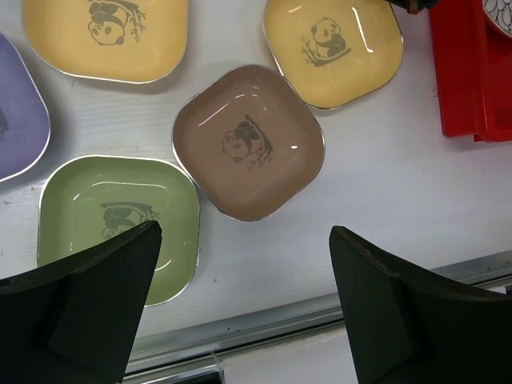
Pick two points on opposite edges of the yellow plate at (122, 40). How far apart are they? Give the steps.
Physical size: about 13.7 cm
Edges: (30, 41), (186, 41)
Size in the image = 186 - 30 = 156 px
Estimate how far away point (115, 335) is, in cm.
10.6
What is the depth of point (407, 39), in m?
0.405
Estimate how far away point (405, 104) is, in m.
0.405
